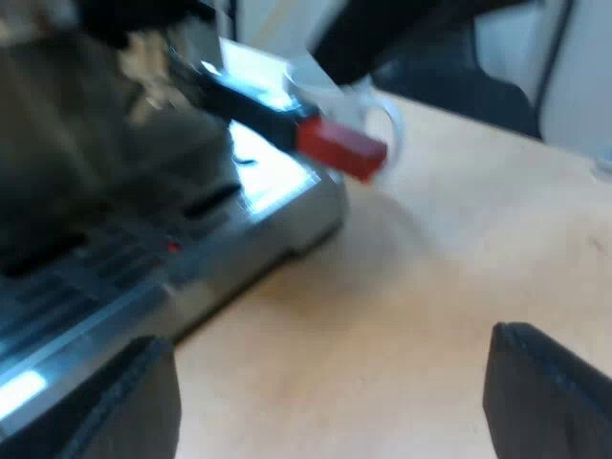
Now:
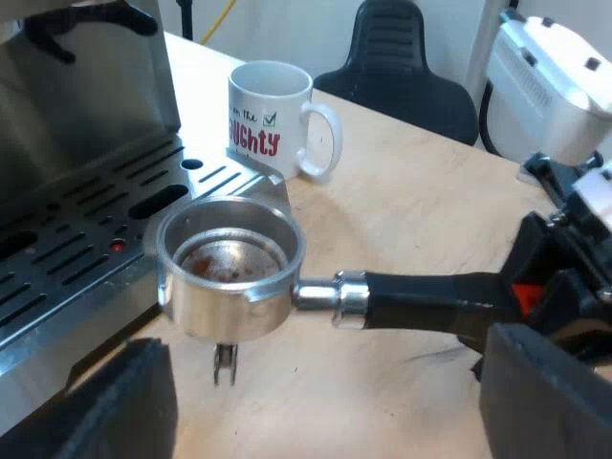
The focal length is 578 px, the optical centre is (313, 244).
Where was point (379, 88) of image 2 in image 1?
[430, 89]
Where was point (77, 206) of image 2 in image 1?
[129, 206]
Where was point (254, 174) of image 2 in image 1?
[311, 175]
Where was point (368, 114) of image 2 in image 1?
[426, 111]
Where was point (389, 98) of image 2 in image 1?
[442, 100]
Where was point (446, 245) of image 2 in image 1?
[520, 247]
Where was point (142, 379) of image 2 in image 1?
on the gripper
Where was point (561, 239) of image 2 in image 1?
out of view
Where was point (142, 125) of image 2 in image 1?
[195, 123]
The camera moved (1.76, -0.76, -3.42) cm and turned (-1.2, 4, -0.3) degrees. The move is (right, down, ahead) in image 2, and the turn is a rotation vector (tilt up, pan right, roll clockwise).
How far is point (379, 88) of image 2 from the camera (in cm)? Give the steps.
Same point in image 1: (430, 89)
Lens distortion: small
Corrected for the turn = (430, 89) rotated by (1.2, -4, 0.3) degrees = (390, 78)
Parallax in x = 390 - 379 = 11 px
Pixels from centre = 390 - 313 = 77 px
Depth = (focal length · move right - pixels from centre · move ahead) / parallax = (578 · 1.76 - 77 · (-3.42)) / 11 = (1017.28 - (-263.34)) / 11 = 1280.62 / 11 = 116.4 cm
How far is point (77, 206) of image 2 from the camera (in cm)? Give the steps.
Same point in image 1: (129, 206)
Lens distortion: small
Corrected for the turn = (129, 206) rotated by (1.2, -4, 0.3) degrees = (83, 192)
Parallax in y = 192 - 206 = -14 px
Pixels from centre = 192 - 244 = -52 px
Depth = (focal length · move down - pixels from centre · move ahead) / parallax = (578 · (-0.76) - (-52) · (-3.42)) / (-14) = (-439.28 - 177.84) / (-14) = -617.12 / (-14) = 44.1 cm
